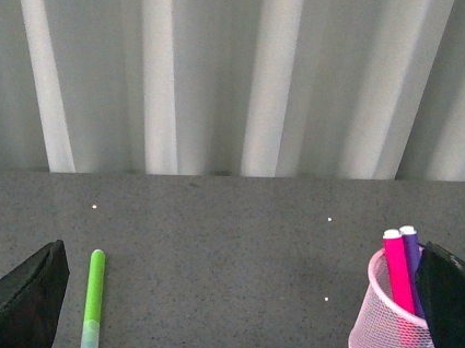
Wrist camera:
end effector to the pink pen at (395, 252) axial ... 18.7 centimeters.
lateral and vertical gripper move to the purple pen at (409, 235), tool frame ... 15.7 centimeters to the right and 14.5 centimeters down.
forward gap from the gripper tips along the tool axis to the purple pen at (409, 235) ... 18.9 centimeters.
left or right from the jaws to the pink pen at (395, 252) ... Right.
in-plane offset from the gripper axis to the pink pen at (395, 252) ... 14.8 centimeters to the right and 16.0 centimeters down.
